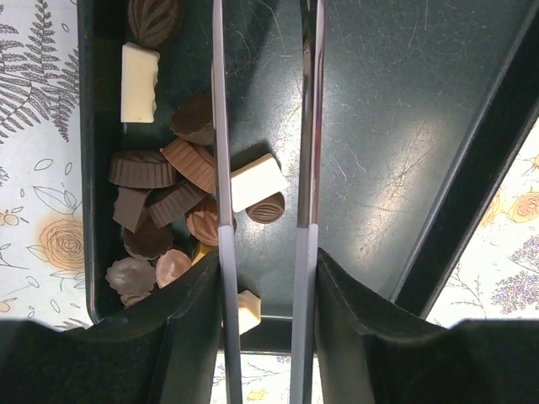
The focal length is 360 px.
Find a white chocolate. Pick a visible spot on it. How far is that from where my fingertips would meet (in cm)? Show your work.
Where the fingertips would meet: pixel (269, 252), depth ~ 14.9 cm
White chocolate: pixel (140, 59), depth ~ 16.8 cm
Ahead = object depth - fingertip depth = 16.8 - 14.9 = 1.9 cm
Right of the fingertips ~ -6.1 cm
Down from the fingertips ~ -8.7 cm
Distance = sqrt(ahead**2 + right**2 + down**2) = sqrt(1.9**2 + (-6.1)**2 + (-8.7)**2) = 10.8 cm
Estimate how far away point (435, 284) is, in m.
0.259
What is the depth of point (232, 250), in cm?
12.3
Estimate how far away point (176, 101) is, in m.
0.198
